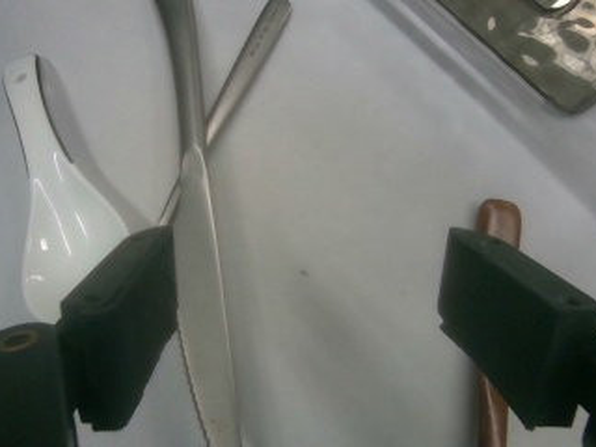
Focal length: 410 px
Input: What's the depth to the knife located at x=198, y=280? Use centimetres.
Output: about 14.6 cm
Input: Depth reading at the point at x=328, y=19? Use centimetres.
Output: about 19.6 cm
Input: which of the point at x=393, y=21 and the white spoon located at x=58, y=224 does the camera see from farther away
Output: the point at x=393, y=21
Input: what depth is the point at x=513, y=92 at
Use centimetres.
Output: about 19.0 cm
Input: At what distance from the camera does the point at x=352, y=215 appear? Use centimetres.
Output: about 17.1 cm
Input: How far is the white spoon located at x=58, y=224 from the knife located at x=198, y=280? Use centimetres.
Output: about 6.0 cm
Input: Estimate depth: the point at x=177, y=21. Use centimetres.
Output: about 19.0 cm
